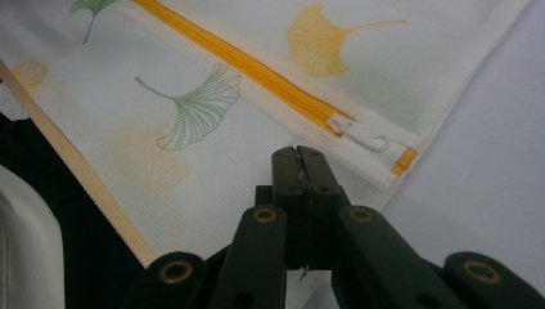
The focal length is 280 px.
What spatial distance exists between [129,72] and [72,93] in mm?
39

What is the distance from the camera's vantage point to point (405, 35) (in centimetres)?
13.8

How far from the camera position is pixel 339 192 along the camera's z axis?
0.240 feet

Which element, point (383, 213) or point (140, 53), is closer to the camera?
point (383, 213)

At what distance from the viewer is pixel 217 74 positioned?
15.0cm

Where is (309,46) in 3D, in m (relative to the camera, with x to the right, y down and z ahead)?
(0.019, -0.056, 0.146)

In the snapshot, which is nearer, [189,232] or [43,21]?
[189,232]

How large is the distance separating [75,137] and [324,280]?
15.2cm

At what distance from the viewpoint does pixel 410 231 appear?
10.3 centimetres

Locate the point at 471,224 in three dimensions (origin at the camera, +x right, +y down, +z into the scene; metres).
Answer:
(0.072, 0.025, 0.100)

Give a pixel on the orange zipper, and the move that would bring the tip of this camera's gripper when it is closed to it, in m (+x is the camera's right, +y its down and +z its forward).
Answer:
[257, 71], offset (-0.016, -0.049, 0.032)

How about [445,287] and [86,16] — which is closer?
[445,287]

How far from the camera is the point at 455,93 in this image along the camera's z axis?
12.1 cm

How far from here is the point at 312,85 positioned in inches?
5.31

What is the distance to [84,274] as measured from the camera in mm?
210

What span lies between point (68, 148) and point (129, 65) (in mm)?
59

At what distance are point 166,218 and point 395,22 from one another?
147 mm

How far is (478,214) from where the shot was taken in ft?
0.333
